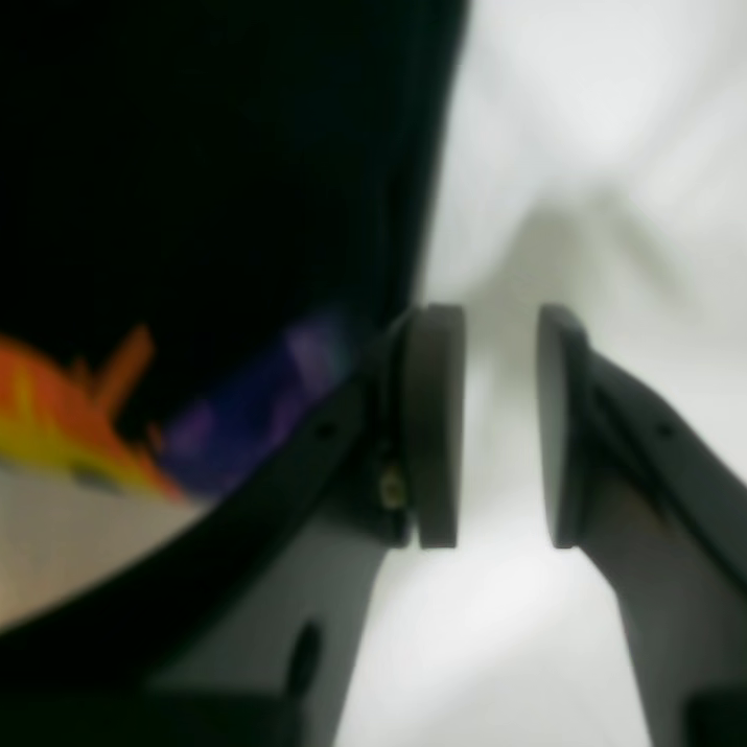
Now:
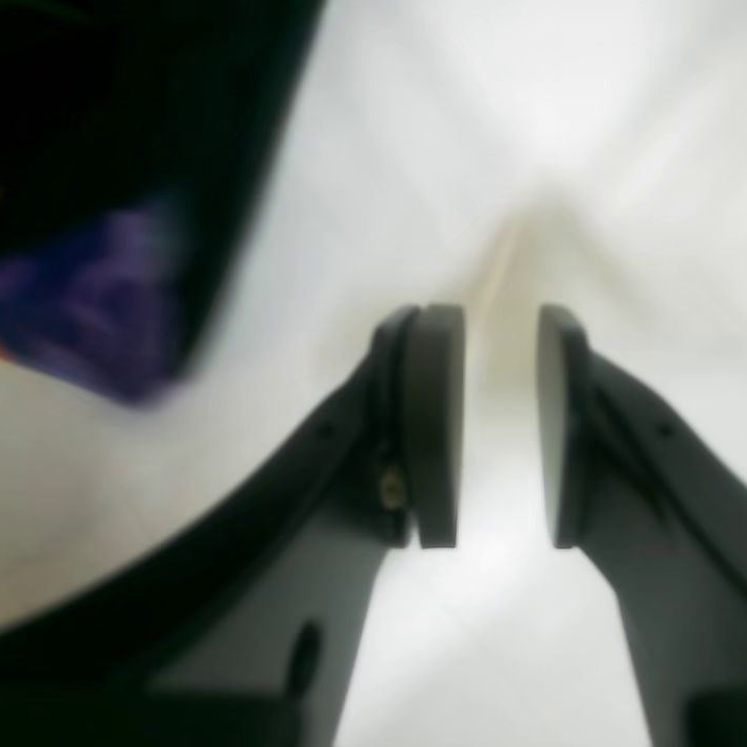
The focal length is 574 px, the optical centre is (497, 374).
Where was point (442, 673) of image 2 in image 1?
out of view
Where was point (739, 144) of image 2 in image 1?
out of view
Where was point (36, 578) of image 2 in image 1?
hidden
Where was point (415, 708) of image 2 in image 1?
out of view
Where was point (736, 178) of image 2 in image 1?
out of view
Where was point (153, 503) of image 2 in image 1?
hidden
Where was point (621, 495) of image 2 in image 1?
on the gripper
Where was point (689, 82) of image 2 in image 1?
out of view
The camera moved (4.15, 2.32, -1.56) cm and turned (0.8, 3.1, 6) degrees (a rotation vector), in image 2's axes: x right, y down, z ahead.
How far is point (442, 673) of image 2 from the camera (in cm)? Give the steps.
Same point in image 1: out of view, so can't triangulate
Depth: about 16.7 cm
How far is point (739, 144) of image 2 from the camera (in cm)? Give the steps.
Same point in image 1: out of view, so can't triangulate
Depth: about 14.8 cm
